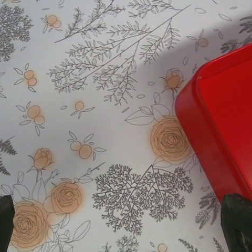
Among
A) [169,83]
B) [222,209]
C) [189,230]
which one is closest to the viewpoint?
[222,209]

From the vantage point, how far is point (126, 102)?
209mm

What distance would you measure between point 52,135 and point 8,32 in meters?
0.114

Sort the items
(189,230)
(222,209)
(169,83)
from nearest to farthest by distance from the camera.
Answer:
(222,209)
(189,230)
(169,83)

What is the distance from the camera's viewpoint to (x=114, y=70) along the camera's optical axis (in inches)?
8.41

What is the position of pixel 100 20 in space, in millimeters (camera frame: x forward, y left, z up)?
(222, 25, 104)

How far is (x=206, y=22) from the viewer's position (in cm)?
22.4

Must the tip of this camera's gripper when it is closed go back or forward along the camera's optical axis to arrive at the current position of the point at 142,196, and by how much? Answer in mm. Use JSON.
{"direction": "forward", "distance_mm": 100}

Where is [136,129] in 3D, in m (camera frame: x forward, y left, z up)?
(0.205, -0.009, -0.003)

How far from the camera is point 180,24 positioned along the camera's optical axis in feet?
0.731

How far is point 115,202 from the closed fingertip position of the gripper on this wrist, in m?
0.103

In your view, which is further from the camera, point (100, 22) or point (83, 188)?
point (100, 22)

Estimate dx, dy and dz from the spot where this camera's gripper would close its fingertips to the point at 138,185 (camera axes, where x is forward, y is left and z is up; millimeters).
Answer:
(101, -15, -17)

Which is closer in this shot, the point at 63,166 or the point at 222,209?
the point at 222,209

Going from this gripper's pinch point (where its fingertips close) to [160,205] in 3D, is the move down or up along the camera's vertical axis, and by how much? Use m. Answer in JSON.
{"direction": "down", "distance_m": 0.033}

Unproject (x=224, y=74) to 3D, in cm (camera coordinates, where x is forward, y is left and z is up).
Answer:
(21.1, -8.8, 4.6)

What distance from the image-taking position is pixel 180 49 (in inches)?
8.60

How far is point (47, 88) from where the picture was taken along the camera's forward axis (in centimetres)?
20.9

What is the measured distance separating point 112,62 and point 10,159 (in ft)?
0.423

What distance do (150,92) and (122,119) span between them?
37mm

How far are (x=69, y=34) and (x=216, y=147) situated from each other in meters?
0.169

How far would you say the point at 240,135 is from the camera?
203 mm

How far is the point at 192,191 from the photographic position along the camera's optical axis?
0.645 ft

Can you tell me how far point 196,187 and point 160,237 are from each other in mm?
52

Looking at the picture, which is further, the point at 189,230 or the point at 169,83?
the point at 169,83

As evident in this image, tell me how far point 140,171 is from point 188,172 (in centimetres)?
4.1

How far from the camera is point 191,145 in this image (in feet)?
0.657
